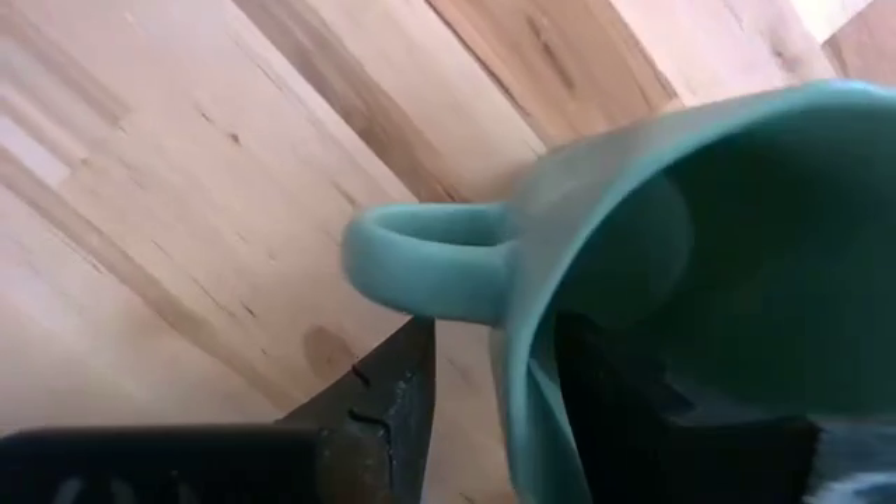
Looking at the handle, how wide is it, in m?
0.032 meters

